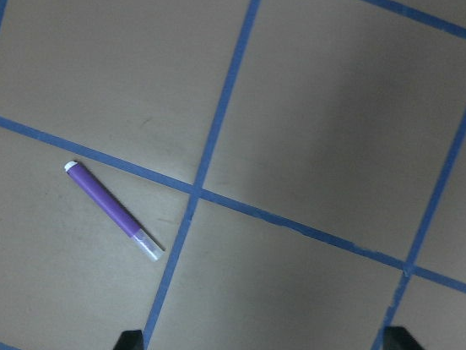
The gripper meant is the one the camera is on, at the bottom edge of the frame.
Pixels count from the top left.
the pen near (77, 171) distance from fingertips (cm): 30.2
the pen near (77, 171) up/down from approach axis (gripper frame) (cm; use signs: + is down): -5.5
